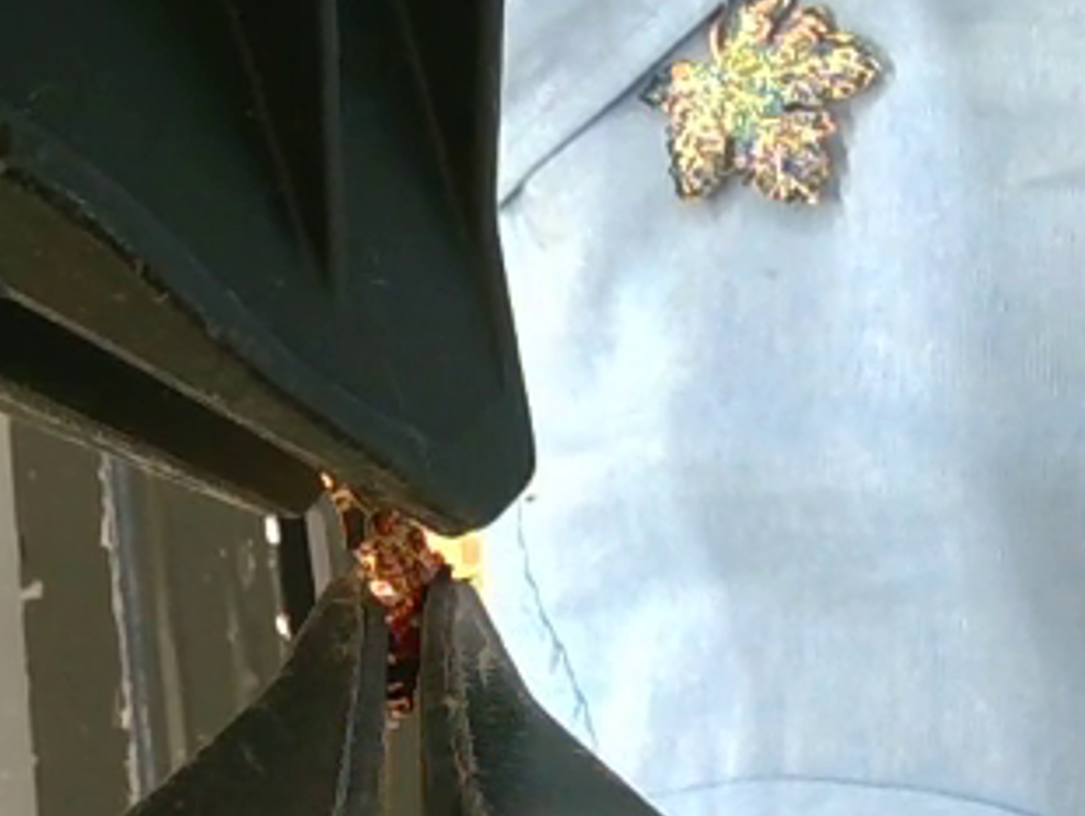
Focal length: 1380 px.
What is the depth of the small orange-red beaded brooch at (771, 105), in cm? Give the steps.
Real size ~ 4.0 cm
Edge pixels: (682, 196), (845, 32)
Size in the image = sqrt((845 - 682)**2 + (196 - 32)**2) = 231 px
Distance from the camera = focal length * real size / size in the image = 1380 * 4.0 / 231 = 23.9 cm
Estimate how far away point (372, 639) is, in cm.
12.4
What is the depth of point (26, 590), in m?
0.408
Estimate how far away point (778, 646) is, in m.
0.243
